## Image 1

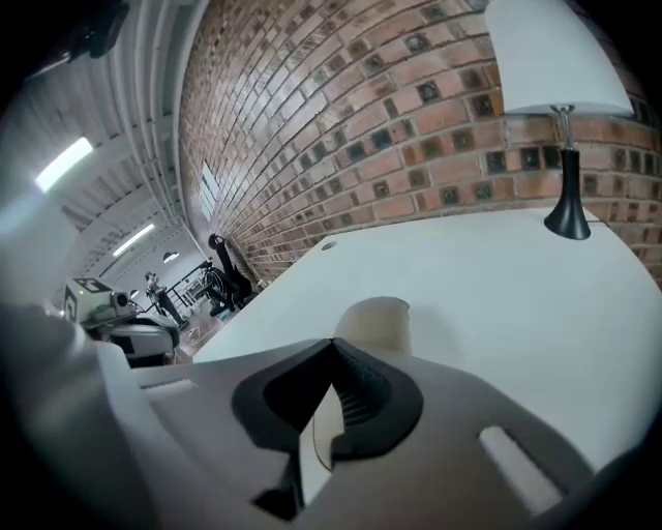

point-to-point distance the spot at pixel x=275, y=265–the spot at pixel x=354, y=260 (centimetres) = 94.5
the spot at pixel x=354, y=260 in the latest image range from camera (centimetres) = 35.7
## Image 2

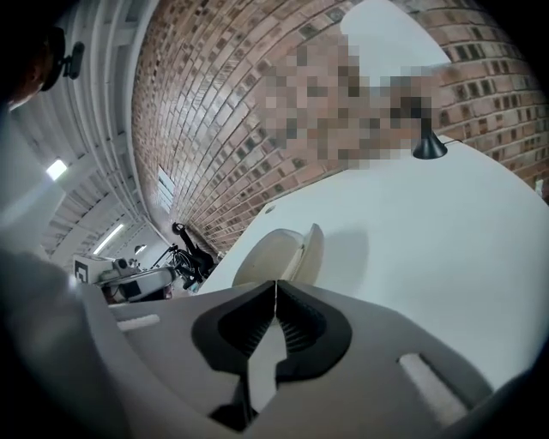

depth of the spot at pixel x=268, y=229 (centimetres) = 42.8
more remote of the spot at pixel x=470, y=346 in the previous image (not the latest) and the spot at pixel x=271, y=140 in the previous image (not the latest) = spot at pixel x=271, y=140 in the previous image (not the latest)
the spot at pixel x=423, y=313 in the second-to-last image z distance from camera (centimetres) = 16.9
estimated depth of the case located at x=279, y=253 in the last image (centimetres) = 25.2
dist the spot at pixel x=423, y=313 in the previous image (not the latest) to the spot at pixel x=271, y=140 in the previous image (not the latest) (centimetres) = 70.7
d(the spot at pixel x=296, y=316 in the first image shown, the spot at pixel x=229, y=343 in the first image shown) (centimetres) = 18.1
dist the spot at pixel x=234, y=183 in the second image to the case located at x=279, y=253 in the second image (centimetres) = 58.2
